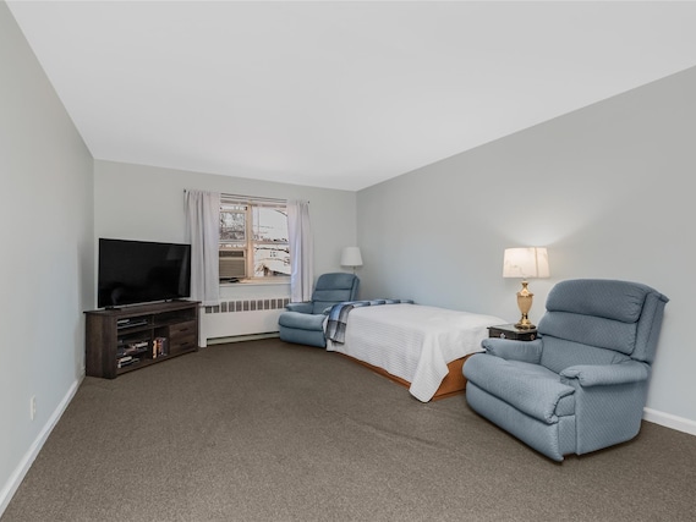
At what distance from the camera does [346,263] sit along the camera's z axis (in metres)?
5.90

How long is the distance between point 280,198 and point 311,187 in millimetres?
575

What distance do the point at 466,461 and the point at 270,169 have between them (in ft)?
13.6

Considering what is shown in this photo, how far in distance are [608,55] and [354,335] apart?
3345 mm

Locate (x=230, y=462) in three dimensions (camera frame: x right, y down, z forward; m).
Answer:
(-0.67, 1.16, 2.12)

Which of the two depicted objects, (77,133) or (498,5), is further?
(77,133)

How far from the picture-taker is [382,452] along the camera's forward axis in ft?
7.26

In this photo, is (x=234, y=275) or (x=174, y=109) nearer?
(x=174, y=109)

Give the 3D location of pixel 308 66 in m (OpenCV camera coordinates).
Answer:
(-0.26, -1.29, 2.43)

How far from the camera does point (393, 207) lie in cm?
552

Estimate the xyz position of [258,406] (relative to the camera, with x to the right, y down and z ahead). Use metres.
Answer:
(-0.72, 1.17, 2.96)

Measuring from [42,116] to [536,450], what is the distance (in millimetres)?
3802

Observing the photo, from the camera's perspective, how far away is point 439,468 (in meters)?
2.03

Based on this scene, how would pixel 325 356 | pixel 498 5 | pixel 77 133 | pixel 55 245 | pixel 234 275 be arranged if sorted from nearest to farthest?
1. pixel 498 5
2. pixel 55 245
3. pixel 77 133
4. pixel 325 356
5. pixel 234 275

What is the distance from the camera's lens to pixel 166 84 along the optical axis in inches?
107

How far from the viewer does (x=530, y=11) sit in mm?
1892

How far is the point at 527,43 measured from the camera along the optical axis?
7.10ft

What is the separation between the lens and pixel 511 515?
64.5 inches

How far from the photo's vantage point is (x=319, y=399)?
10.2 feet

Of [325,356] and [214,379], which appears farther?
[325,356]

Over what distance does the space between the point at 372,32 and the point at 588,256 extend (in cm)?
244

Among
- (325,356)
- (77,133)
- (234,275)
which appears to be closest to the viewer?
(77,133)

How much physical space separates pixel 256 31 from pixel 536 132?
268 centimetres
